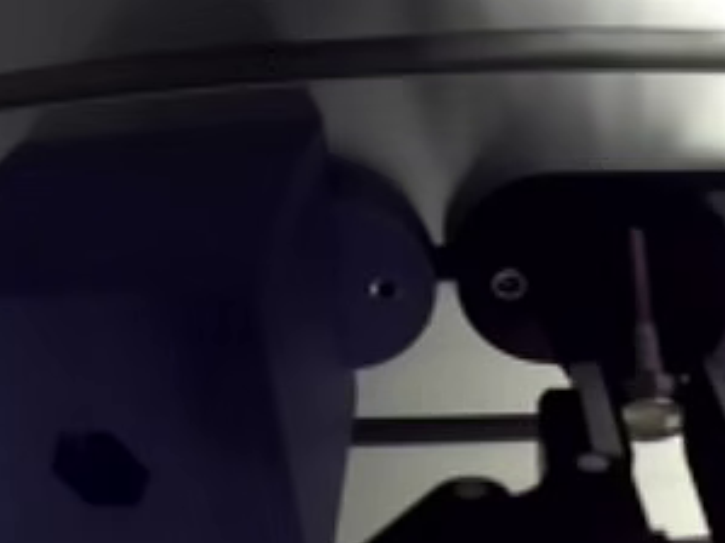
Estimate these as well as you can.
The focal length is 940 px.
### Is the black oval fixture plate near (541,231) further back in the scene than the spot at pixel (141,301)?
Yes

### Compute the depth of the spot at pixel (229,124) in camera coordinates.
20.0 cm

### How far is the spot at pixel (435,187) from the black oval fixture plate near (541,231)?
2.6 cm

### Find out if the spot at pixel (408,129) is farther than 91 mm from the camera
Yes

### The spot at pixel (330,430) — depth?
19.2 cm

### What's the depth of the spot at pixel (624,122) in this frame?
19.3 cm

